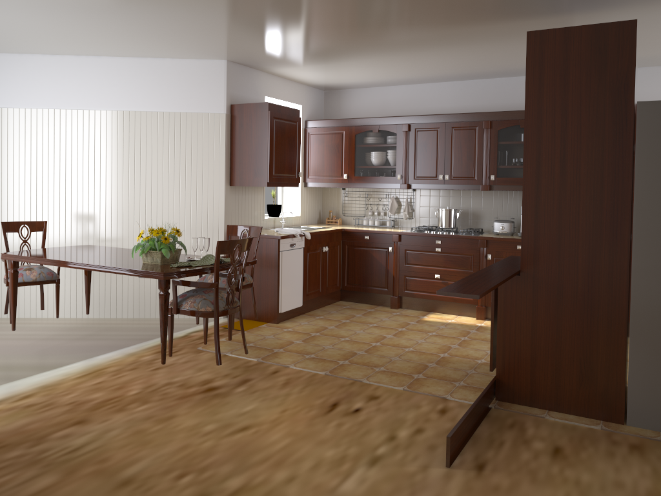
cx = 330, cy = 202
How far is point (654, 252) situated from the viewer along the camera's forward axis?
3.02 meters

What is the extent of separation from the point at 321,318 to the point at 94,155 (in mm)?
2633

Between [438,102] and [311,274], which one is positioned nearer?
[311,274]

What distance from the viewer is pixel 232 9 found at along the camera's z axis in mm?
3825

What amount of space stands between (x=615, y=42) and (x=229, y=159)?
11.4ft

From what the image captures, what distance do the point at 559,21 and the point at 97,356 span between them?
4.08 meters

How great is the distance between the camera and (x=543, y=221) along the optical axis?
10.8 feet

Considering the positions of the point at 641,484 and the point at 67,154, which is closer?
the point at 641,484

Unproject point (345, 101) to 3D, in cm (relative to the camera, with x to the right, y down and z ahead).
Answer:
(18, -122, 690)

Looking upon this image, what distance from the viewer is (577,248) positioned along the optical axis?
320 centimetres

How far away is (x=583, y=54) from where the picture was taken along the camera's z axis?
125 inches

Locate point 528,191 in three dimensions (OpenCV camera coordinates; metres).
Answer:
(1.15, -0.06, 3.32)

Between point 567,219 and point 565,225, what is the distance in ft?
0.12

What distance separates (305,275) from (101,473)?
10.6 ft

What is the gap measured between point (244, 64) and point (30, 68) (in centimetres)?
197

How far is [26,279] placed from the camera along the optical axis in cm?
431

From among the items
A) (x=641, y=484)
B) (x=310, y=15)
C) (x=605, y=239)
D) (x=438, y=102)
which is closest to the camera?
(x=641, y=484)

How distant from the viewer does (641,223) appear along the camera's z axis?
3.05 m

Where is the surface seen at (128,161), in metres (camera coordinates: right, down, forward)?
(-1.89, -0.38, 5.35)

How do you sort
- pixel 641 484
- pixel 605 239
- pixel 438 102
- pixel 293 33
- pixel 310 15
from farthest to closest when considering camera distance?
pixel 438 102, pixel 293 33, pixel 310 15, pixel 605 239, pixel 641 484

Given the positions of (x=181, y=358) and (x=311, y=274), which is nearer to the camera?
(x=181, y=358)

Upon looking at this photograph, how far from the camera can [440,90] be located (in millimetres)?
6328

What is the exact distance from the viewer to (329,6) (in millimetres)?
3720
